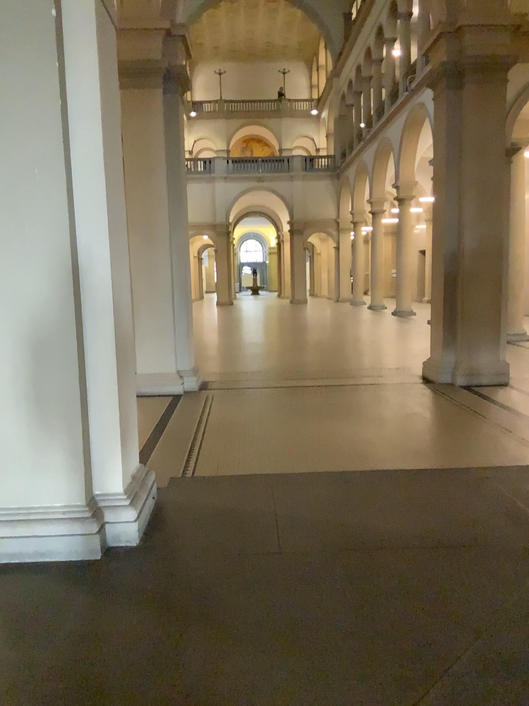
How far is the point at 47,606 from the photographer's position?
2750 mm

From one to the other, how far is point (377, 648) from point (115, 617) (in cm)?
117

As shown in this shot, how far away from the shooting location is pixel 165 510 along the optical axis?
3.89m

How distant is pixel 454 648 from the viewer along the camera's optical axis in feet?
7.87

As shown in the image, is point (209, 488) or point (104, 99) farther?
point (209, 488)

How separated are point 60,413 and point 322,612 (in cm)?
173

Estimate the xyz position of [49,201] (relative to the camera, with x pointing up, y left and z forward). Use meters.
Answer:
(0.77, 1.14, 3.11)

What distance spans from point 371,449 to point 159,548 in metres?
2.23

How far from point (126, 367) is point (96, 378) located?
0.77 feet

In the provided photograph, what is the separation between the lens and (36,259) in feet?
10.3

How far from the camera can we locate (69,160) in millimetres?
3105

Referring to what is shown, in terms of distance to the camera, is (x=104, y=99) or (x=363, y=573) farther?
(x=104, y=99)

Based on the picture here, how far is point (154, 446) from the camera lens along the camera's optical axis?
4.88 m

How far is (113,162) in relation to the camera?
10.8 feet

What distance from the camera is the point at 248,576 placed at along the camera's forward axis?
2986 mm

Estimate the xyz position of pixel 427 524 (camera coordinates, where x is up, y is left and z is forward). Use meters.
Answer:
(-1.09, -1.00, 3.56)

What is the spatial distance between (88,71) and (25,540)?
2593 millimetres

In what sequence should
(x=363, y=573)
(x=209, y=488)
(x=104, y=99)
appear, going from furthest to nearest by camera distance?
1. (x=209, y=488)
2. (x=104, y=99)
3. (x=363, y=573)

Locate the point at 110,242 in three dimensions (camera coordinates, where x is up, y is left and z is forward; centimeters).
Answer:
(58, 86, 329)

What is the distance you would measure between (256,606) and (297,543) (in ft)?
2.25

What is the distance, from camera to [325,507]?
387 cm

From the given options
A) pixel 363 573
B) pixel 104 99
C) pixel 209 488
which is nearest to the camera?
pixel 363 573
